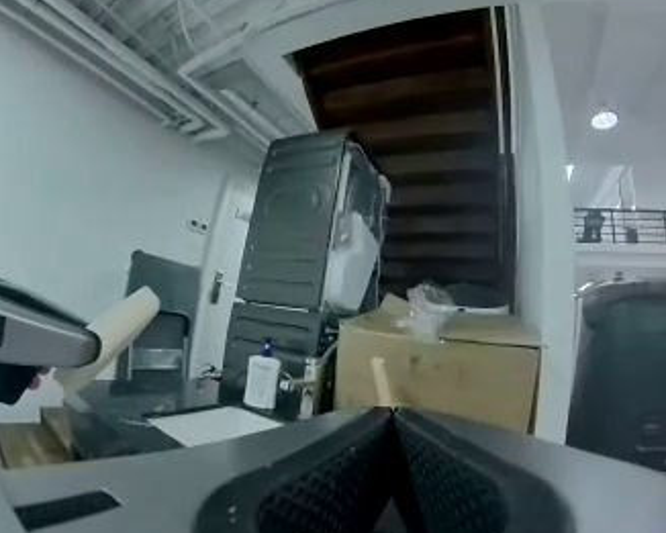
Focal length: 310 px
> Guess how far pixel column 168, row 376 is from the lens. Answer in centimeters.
Close to 246.9 cm.
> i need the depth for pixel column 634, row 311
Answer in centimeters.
69.9 cm, roughly.
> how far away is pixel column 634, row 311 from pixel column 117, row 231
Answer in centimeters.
Close to 316.2 cm.
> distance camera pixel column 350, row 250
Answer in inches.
Pixel column 350, row 250 sits about 53.8 in away.
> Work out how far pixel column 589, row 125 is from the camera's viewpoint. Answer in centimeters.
Close to 371.9 cm.
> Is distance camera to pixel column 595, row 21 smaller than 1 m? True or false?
False
